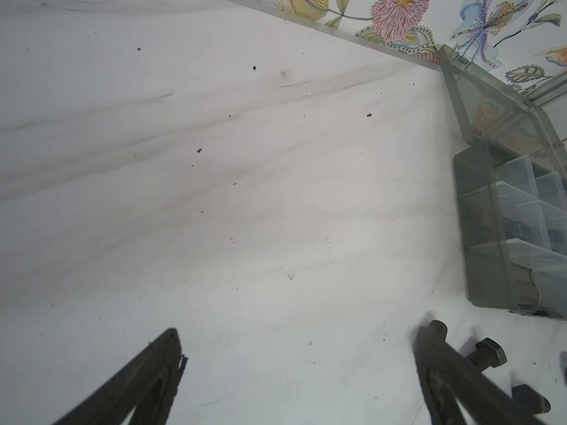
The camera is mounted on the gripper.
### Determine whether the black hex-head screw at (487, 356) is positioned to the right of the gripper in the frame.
yes

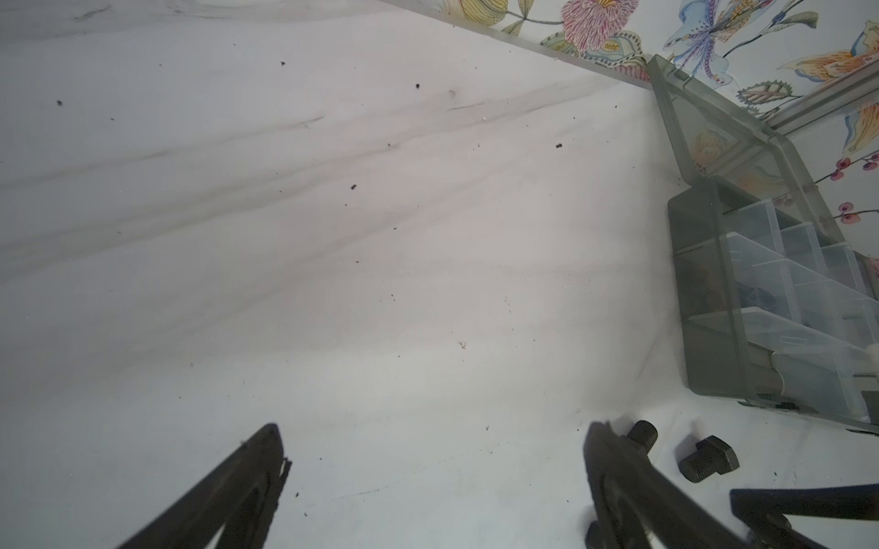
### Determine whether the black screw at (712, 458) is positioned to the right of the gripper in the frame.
yes

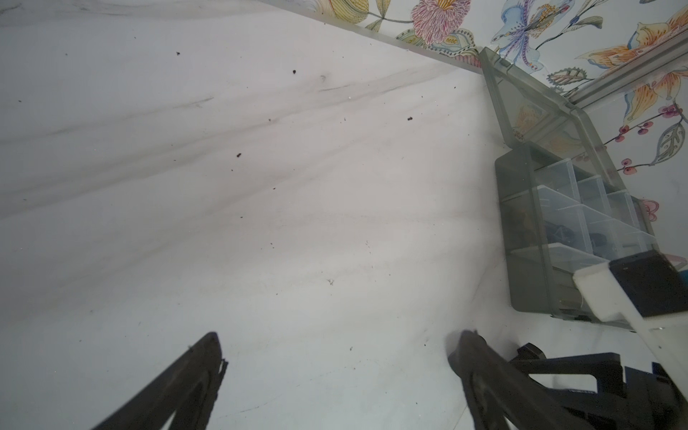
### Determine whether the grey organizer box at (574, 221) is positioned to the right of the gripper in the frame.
yes

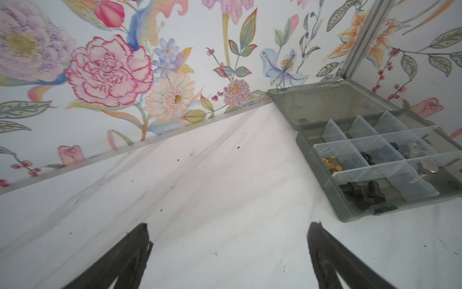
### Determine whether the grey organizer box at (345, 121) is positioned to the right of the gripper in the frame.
yes

